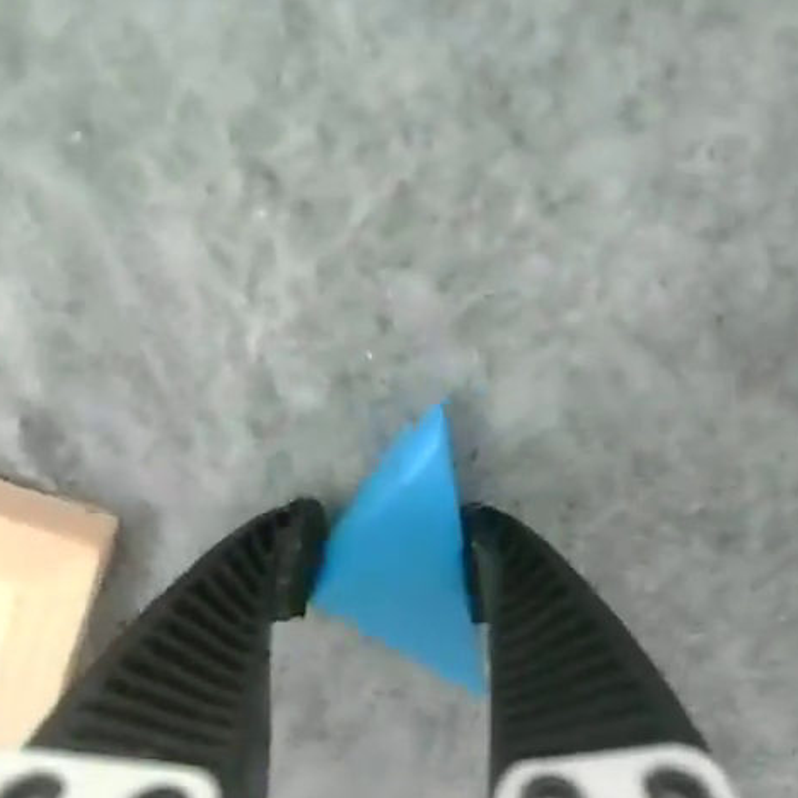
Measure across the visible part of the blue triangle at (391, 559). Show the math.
Real size ≈ 2.4 cm
Opposite edges: (318, 570), (468, 549)
Apparent size = √((468 - 318)² + (570 - 549)²) = 151 px
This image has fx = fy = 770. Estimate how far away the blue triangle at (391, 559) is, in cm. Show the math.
Depth = focal length × real size / apparent size = 770 × 2.4 / 151 = 12.2 cm
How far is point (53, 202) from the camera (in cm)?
10.8
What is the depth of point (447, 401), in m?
0.13
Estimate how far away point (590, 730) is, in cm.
8.3
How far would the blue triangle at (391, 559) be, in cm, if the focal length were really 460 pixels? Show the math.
Depth = focal length × real size / apparent size = 460 × 2.4 / 151 = 7.3 cm
